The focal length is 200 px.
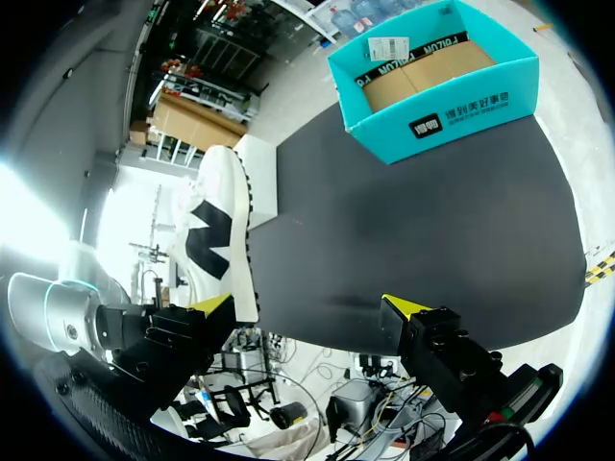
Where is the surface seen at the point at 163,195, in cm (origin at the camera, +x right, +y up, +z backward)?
(-359.1, 76.9, -406.6)

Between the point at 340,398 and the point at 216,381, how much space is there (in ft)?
6.414

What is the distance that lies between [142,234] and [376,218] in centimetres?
500.3

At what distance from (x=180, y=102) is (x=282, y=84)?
1.733 m

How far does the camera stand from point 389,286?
0.377 metres

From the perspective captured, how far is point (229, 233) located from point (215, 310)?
17.8cm

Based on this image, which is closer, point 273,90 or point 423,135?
point 423,135

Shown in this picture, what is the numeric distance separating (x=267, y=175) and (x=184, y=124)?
3.282 meters

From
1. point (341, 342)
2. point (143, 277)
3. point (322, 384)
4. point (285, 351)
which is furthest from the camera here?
point (143, 277)

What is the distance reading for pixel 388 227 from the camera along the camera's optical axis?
0.401 meters

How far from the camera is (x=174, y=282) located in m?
2.471

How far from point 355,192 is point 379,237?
0.128 m

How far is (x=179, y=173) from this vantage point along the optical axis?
4437mm

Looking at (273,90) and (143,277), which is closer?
(143,277)

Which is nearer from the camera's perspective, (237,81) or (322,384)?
(322,384)

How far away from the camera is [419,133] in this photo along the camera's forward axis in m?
0.303

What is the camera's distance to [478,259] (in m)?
0.258

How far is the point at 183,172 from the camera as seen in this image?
4520 mm

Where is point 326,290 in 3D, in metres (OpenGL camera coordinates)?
(0.043, -0.161, -0.494)

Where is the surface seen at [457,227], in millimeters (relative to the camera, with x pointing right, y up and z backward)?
(267, -1, -295)

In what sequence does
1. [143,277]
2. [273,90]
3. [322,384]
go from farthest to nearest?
[273,90] > [143,277] > [322,384]

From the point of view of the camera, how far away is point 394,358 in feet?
2.825

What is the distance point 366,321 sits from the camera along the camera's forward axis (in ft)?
1.310
